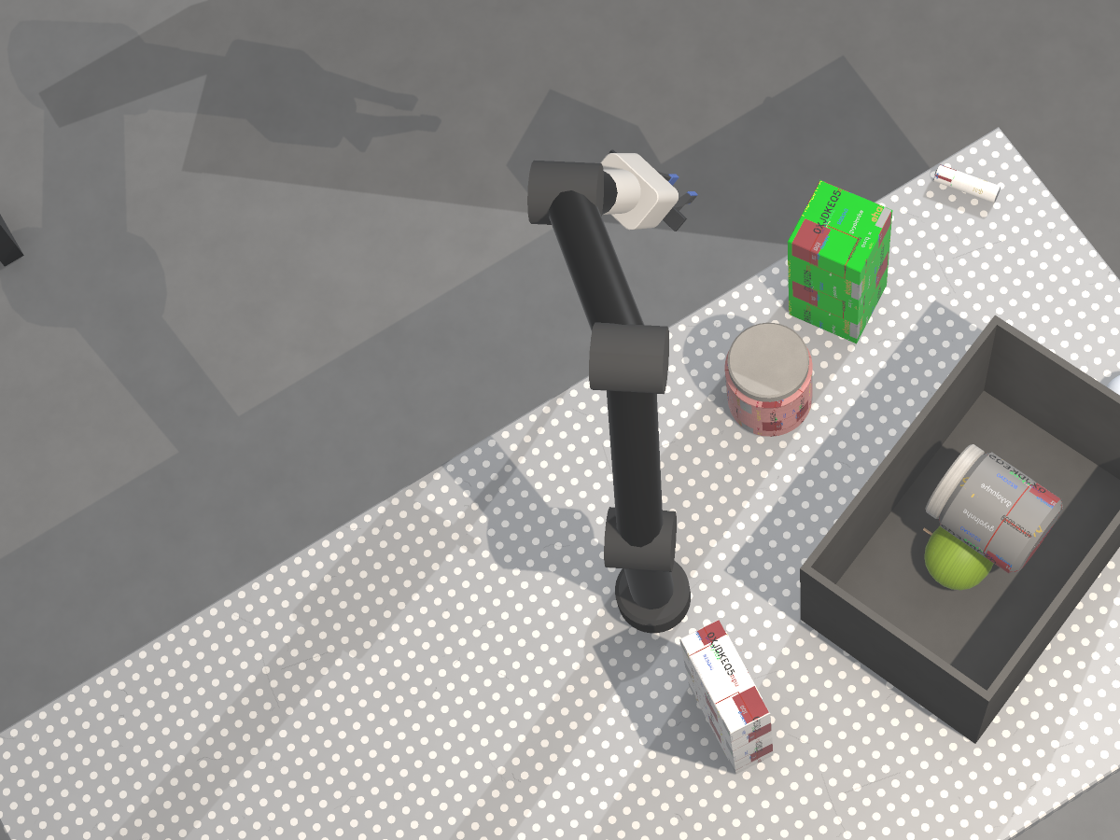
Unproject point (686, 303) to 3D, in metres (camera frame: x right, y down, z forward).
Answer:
(0.171, -0.157, 3.080)

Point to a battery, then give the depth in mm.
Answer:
[967,183], 2292 mm

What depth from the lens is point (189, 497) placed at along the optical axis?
3055 mm

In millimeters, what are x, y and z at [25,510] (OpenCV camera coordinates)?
(-722, 122, 3073)

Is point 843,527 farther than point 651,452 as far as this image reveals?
Yes

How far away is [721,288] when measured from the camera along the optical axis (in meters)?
3.082

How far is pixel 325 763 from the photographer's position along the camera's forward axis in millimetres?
2169

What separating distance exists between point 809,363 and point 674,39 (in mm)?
1166

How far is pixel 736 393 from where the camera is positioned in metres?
2.164

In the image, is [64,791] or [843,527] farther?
[64,791]

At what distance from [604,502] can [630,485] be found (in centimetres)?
31.1

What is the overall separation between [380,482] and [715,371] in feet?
2.863

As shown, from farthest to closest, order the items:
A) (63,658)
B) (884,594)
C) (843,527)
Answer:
(63,658) > (884,594) > (843,527)

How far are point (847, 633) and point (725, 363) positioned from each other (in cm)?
28.4

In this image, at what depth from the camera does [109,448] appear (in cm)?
309.2

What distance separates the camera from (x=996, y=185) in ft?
7.511

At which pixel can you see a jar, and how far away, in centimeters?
[769,379], 214.6 centimeters

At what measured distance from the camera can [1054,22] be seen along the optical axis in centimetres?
317.1

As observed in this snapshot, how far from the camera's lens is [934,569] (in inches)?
83.58
